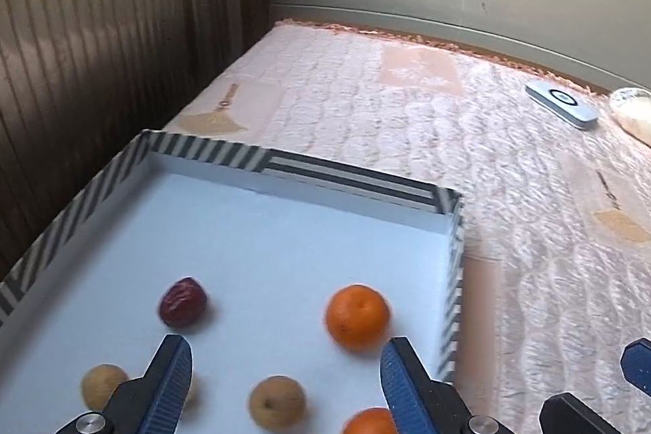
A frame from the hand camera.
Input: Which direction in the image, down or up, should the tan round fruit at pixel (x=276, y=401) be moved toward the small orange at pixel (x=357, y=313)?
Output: up
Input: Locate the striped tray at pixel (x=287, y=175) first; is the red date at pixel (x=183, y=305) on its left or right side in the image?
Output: left
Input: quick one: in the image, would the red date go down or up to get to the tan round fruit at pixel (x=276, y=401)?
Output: down
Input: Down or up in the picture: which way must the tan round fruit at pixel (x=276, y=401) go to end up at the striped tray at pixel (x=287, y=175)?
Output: up
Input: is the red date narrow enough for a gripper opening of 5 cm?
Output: yes
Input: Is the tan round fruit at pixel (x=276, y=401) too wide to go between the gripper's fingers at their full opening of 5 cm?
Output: no
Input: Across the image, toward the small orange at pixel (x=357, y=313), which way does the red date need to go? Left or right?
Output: right
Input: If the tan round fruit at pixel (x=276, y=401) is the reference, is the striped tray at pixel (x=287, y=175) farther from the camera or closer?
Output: farther
